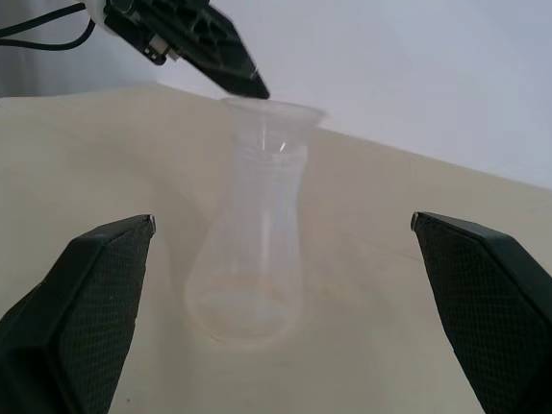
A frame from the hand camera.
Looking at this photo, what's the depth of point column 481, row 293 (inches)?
2.8 in.
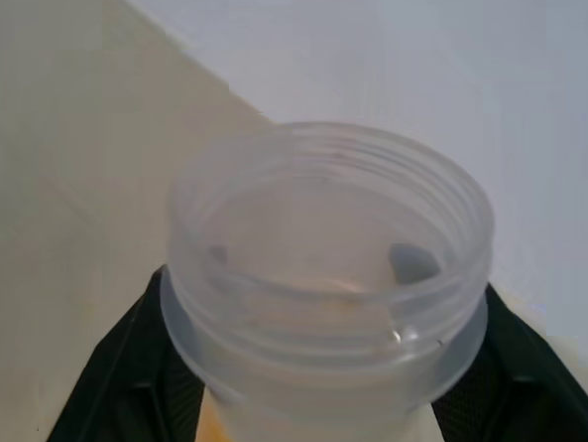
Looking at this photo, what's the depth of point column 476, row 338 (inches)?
2.6 in.
